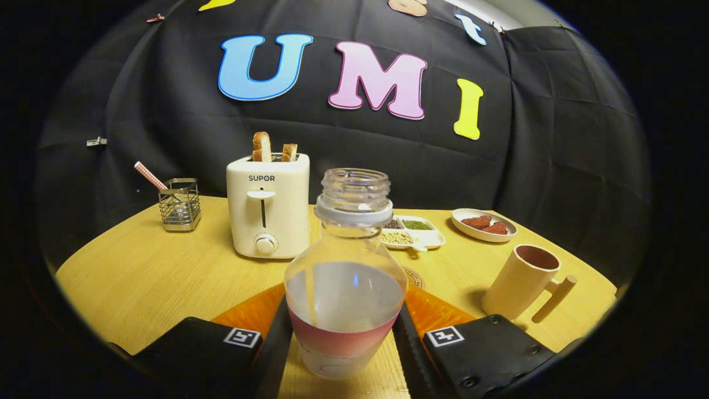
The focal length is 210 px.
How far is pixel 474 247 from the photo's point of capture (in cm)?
39.5

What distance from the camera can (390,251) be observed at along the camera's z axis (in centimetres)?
37.1

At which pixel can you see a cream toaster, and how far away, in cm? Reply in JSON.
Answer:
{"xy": [268, 206], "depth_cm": 25.3}

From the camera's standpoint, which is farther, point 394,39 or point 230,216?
point 394,39

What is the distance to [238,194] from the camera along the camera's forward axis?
0.243m

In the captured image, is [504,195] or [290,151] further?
[504,195]

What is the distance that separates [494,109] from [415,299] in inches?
43.09

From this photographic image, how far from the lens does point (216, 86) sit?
455 mm

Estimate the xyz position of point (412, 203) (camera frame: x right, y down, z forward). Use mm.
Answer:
(217, 16, 773)

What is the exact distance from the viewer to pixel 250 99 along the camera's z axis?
19.89 inches

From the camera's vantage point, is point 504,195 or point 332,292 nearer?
point 332,292

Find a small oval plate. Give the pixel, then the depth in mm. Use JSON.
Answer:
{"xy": [484, 224], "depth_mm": 502}

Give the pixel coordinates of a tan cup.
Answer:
(524, 281)

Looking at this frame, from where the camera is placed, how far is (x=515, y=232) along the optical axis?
42.9 cm

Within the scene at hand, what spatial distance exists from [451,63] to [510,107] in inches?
18.82

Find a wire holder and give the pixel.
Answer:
(180,204)

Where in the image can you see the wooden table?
[139,277]

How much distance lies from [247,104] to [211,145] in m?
0.175

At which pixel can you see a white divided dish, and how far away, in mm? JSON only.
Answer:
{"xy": [412, 232], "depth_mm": 429}

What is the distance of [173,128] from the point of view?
1.457ft

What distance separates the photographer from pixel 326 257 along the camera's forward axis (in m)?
0.090

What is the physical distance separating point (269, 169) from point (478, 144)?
89.1 centimetres

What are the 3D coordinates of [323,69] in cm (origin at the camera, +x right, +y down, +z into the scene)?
(-9.2, -46.4, 53.9)
